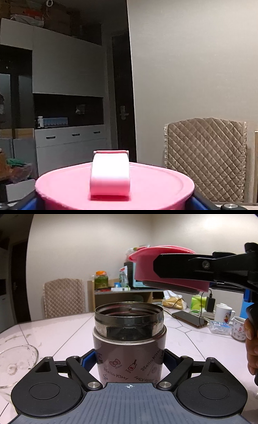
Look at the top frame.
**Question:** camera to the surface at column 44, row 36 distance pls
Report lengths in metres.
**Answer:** 2.465 m

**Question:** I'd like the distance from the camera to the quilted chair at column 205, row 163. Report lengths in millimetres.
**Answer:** 1175 mm

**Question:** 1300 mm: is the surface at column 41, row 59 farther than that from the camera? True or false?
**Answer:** true

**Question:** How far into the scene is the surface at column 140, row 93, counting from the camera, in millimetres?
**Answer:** 1547 mm

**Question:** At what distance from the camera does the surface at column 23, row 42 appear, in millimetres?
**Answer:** 2246 mm

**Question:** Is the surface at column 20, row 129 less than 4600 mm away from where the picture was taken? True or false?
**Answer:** true

